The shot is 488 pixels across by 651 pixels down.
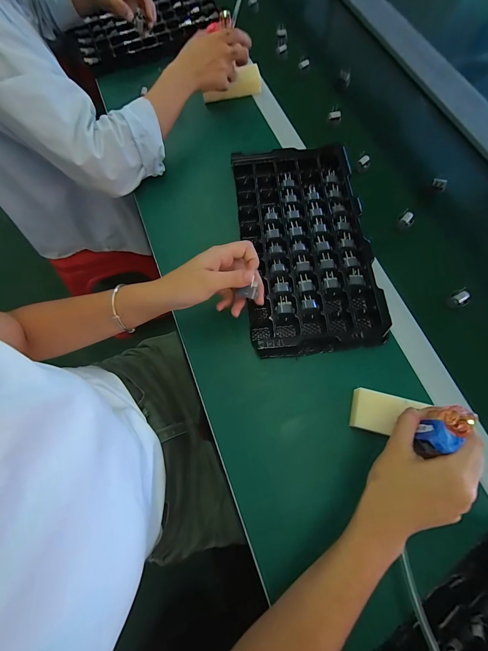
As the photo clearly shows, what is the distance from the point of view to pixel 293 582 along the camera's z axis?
1.016ft

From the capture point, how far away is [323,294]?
416 mm

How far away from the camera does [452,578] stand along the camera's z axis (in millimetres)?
327

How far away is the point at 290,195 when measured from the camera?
0.477 m

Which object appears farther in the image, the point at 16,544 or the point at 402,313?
the point at 402,313

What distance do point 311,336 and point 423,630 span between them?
1.111 feet

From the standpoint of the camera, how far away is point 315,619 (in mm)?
261

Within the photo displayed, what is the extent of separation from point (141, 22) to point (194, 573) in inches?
54.28

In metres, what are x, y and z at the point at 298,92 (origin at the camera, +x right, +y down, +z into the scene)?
(0.127, -0.538, 0.659)

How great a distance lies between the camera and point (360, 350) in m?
0.414

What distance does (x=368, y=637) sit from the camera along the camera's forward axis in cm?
32.5

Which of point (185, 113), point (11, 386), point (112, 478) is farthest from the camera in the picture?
point (185, 113)

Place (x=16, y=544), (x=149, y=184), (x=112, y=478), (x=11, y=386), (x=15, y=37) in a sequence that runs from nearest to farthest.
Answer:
(x=16, y=544), (x=11, y=386), (x=112, y=478), (x=15, y=37), (x=149, y=184)

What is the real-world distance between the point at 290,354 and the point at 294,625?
28.2 centimetres

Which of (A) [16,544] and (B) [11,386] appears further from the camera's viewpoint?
(B) [11,386]

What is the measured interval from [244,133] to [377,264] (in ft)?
1.199

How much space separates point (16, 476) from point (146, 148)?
485 millimetres

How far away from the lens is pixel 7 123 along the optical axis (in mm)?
419

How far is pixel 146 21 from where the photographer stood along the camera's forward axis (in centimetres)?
54.6

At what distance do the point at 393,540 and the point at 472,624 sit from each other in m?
0.130

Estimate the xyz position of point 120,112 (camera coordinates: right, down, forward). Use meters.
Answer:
(-0.191, -0.331, 0.443)

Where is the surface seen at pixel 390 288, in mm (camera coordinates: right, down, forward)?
(225, -57, 440)

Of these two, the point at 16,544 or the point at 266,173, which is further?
the point at 266,173
